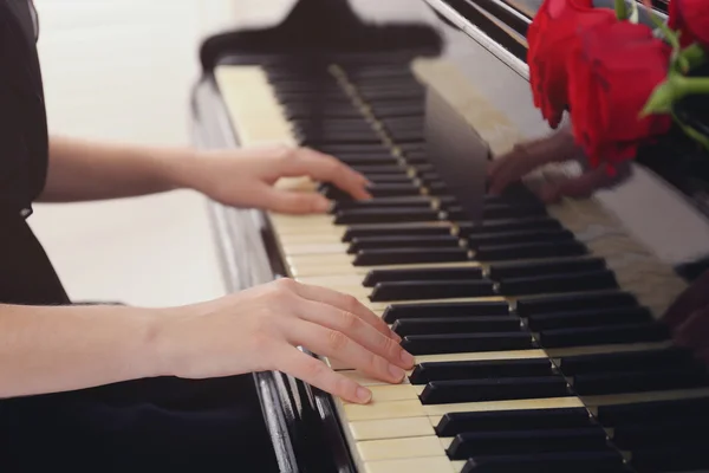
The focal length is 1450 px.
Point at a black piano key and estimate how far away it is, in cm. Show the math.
Location: (512, 420)
Edge pixels: (436, 426), (589, 416)
Apparent size = √((589 − 436)² + (426 − 416)²) = 153 px
Actual size ≈ 9.1 cm
Distance = focal length × actual size ÷ apparent size = 1450 × 9.1 ÷ 153 = 86.2 cm
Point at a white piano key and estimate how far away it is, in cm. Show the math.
Location: (459, 358)
Edge pixels: (329, 365), (544, 354)
Apparent size = √((544 − 329)² + (365 − 354)²) = 215 px
Actual size ≈ 13.9 cm
Distance = focal length × actual size ÷ apparent size = 1450 × 13.9 ÷ 215 = 93.7 cm
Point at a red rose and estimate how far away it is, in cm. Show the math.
Location: (616, 89)
Edge pixels: (606, 162), (624, 21)
Apparent size = √((624 − 606)² + (162 − 21)²) = 142 px
Actual size ≈ 7.2 cm
Distance = focal length × actual size ÷ apparent size = 1450 × 7.2 ÷ 142 = 73.5 cm
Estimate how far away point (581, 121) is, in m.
0.75
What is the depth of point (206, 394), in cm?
109.4
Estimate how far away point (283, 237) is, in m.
1.14
